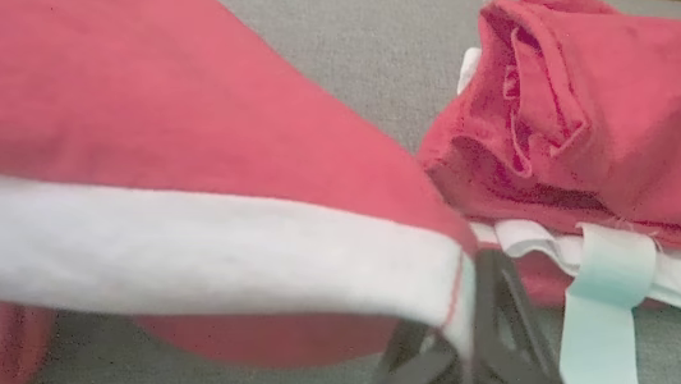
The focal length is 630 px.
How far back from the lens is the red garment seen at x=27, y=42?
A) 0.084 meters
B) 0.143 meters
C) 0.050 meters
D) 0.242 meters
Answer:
B)
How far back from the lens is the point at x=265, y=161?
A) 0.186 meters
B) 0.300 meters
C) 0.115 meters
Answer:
C)
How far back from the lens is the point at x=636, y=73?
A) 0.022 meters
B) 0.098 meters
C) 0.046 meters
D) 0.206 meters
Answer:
D)
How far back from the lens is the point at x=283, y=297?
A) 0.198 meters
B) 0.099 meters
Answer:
B)
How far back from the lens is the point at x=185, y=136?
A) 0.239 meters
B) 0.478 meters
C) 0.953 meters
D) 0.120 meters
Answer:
D)
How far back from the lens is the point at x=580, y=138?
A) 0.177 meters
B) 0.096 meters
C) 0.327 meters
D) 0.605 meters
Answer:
A)
